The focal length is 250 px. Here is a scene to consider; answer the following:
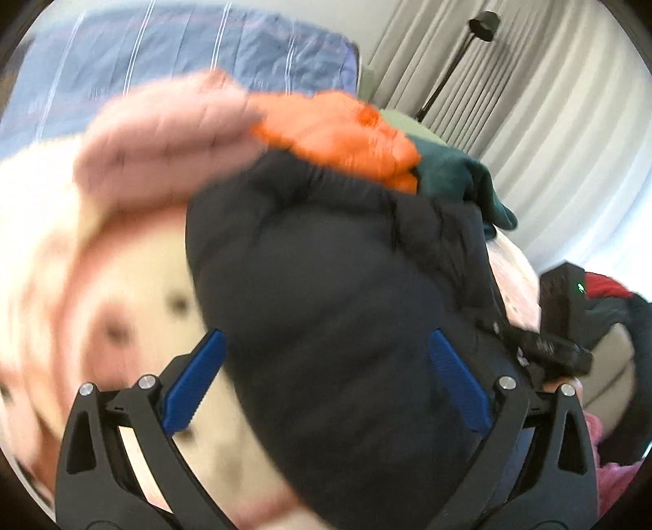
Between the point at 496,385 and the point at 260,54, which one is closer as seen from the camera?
the point at 496,385

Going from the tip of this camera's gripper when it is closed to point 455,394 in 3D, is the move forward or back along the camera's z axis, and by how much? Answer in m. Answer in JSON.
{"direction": "back", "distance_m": 0.055}

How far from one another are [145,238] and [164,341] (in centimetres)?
9.7

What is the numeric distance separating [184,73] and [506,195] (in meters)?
1.36

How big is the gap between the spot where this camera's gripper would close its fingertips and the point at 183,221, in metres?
0.16

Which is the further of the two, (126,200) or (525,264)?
(525,264)

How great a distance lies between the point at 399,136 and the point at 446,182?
99 millimetres

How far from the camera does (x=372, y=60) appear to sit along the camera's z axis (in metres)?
1.19

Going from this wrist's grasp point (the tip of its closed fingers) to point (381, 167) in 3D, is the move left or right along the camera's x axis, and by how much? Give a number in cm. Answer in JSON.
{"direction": "right", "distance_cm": 7.4}

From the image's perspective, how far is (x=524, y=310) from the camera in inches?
11.98

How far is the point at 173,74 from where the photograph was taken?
54.3 centimetres

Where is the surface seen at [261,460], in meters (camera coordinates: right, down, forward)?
(-0.037, 0.114, 0.105)

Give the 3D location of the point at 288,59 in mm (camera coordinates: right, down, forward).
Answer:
(-155, -807, 769)

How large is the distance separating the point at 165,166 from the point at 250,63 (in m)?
0.82

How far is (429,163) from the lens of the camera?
36.0 cm

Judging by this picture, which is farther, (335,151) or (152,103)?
(335,151)

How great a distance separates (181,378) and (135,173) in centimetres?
19.8

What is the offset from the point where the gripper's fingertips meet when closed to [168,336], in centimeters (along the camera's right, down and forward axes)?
(-10.3, 1.5, 0.5)

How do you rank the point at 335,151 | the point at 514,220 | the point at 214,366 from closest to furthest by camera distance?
the point at 214,366, the point at 335,151, the point at 514,220

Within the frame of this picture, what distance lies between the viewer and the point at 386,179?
1.108 feet

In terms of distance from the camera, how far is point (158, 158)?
18.5 centimetres

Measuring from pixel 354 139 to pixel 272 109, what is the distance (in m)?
0.14

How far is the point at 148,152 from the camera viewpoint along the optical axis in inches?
6.83

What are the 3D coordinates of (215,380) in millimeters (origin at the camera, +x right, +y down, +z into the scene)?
(-67, 73, 129)

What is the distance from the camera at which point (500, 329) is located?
0.584 ft

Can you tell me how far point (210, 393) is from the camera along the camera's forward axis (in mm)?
123

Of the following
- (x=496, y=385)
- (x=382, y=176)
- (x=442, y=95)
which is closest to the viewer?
(x=496, y=385)
